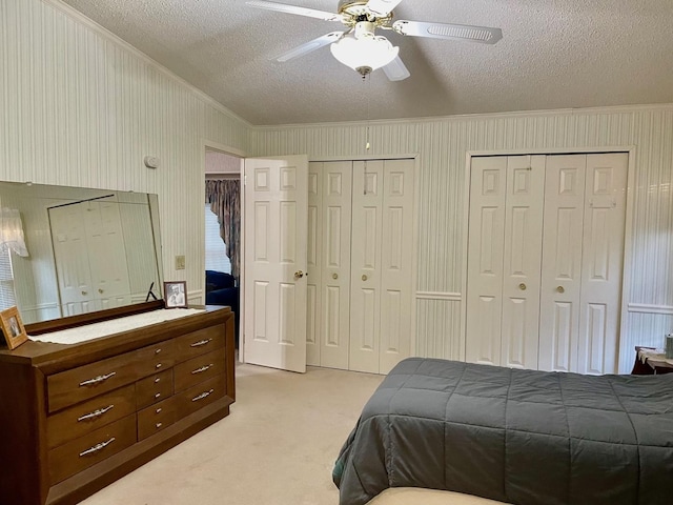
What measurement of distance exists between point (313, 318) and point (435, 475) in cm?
272

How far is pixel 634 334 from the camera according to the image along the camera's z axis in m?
3.58

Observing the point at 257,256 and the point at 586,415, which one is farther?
the point at 257,256

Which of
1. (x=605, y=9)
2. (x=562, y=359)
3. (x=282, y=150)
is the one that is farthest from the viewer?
(x=282, y=150)

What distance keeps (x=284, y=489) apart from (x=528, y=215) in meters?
2.87

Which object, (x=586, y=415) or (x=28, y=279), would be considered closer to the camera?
(x=586, y=415)

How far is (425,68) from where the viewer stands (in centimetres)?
301

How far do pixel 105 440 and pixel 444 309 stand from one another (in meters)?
2.81

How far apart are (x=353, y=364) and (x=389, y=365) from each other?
1.16 ft

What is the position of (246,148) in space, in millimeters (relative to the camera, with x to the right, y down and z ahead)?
(-899, -1035, 4473)

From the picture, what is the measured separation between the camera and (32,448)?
1.96 meters

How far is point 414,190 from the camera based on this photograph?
4074 mm

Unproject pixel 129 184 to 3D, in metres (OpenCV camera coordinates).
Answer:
(-1.39, -0.46, 3.02)

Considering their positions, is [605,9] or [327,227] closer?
[605,9]

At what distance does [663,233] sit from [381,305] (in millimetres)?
2347

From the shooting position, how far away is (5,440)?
2000 mm

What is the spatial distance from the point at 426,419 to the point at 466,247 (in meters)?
2.34

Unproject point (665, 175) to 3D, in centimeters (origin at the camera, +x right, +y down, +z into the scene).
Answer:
(256, -60, 349)

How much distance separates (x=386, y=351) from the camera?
423 centimetres

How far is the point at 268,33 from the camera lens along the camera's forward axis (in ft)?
8.62

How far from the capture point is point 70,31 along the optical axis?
2.55m

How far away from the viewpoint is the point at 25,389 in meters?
1.94

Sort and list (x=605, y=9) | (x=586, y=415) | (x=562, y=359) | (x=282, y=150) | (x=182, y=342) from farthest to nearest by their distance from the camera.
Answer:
(x=282, y=150) → (x=562, y=359) → (x=182, y=342) → (x=605, y=9) → (x=586, y=415)
